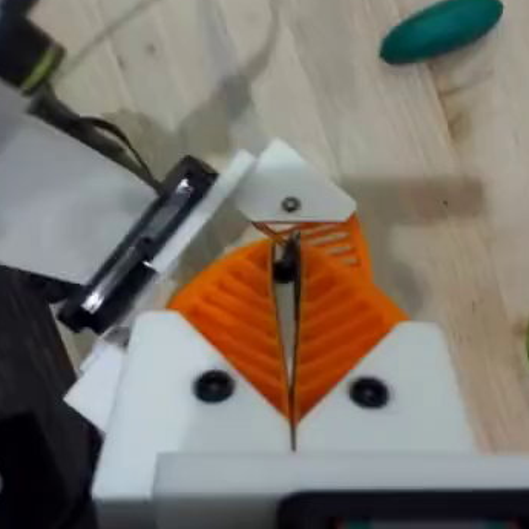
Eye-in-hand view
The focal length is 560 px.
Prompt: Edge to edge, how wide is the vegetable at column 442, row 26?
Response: Best guess: 0.035 m.

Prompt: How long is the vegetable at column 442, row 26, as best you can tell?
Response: Around 0.093 m long.

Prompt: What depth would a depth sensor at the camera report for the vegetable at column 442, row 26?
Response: Close to 0.401 m.

